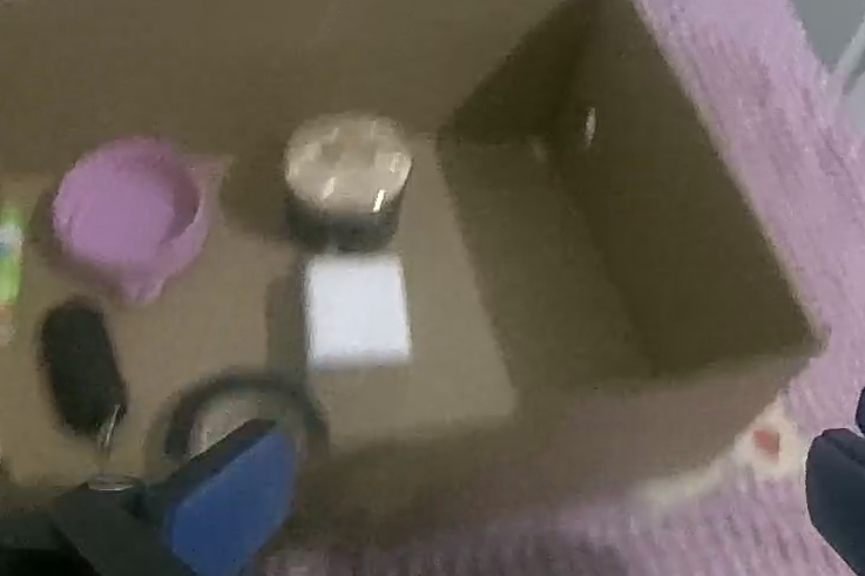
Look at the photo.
between the white cube seen at [360, 320] and the purple bowl seen at [132, 221], the smaller one irl is the white cube.
Along the image's vertical axis, the round tin seen at [349, 174] is displaced from the green-and-white tube in this direction: up.
In this photo, the way the open cardboard box seen at [642, 185] must go, left or right, to reach the round tin seen at [349, 174] is left.
To place the open cardboard box seen at [642, 185] at the purple bowl seen at [132, 221], the robot would have to move it horizontally to the left in the image.
The way the round tin seen at [349, 174] must go, vertically in the frame, to land at the white cube seen at [360, 320] is down.
